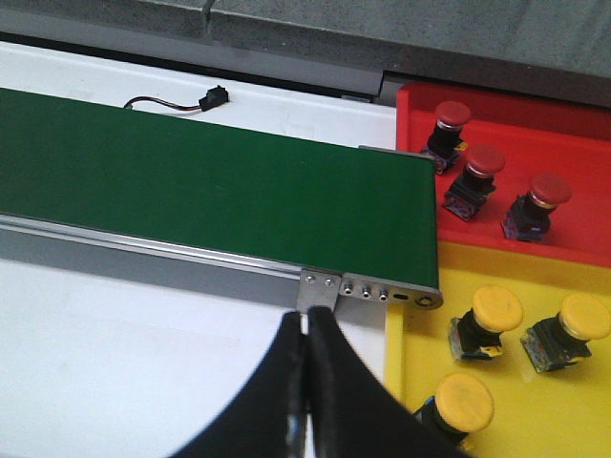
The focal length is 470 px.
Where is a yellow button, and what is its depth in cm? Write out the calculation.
Location: (463, 400)
Endpoints: (445, 421), (482, 384)
Size in the image = sqrt((482 - 445)^2 + (421 - 384)^2) = 52 px
Physical size ≈ 3.6 cm
Distance = focal length * physical size / size in the image = 470 * 3.6 / 52 = 32.5 cm
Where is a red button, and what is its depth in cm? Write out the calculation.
Location: (454, 114)
Endpoints: (435, 113), (471, 113)
Size in the image = 471 - 435 = 36 px
Physical size ≈ 3.6 cm
Distance = focal length * physical size / size in the image = 470 * 3.6 / 36 = 47.0 cm
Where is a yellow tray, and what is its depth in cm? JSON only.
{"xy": [552, 414], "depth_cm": 38.1}
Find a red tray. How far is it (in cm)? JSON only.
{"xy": [558, 137], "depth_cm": 60.4}
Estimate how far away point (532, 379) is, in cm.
39.9
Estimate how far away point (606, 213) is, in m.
0.527
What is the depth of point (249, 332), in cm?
41.0
